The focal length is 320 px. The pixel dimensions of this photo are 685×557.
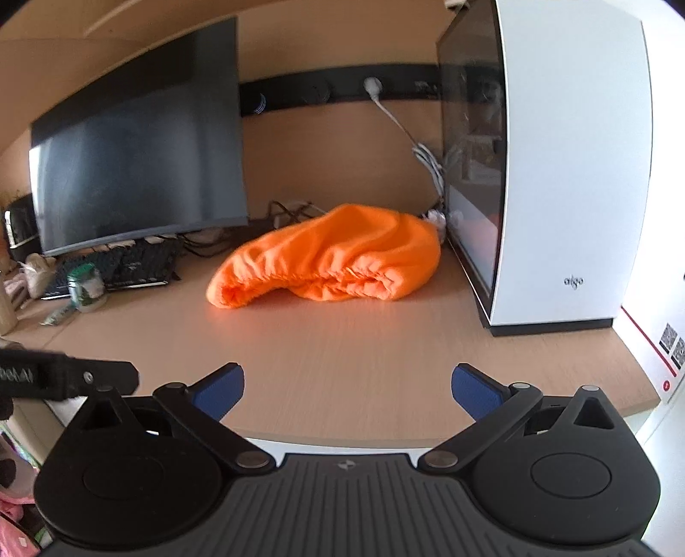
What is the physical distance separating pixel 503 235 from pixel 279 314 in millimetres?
351

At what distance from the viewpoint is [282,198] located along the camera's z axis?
2.639 ft

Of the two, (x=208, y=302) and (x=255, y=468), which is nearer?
(x=255, y=468)

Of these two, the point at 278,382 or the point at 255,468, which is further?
the point at 278,382

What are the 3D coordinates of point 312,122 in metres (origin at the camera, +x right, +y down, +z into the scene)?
(-0.073, -0.409, 0.709)

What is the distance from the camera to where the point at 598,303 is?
349 mm

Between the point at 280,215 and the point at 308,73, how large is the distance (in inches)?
14.82

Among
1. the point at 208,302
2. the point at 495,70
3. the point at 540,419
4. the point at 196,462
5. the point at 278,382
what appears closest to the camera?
the point at 196,462

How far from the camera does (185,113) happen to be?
53.5 centimetres

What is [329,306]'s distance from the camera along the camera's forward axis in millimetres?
507

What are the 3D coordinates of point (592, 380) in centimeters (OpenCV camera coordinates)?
(32.1, 12.0, 29.4)

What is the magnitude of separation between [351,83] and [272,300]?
546 mm

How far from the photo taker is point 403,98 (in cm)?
65.8

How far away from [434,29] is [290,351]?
78.8cm

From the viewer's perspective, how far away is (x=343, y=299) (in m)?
0.519

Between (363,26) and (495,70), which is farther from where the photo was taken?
(363,26)

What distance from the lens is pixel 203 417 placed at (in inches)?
2.76

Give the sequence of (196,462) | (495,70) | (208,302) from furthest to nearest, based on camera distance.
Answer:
(208,302) → (495,70) → (196,462)

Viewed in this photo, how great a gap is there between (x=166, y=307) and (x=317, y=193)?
468 mm

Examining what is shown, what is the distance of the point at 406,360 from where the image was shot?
1.257ft

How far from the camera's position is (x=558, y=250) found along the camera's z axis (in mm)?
319

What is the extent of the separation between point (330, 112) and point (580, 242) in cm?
62.7

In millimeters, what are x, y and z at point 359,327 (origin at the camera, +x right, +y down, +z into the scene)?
(26, 59, 452)
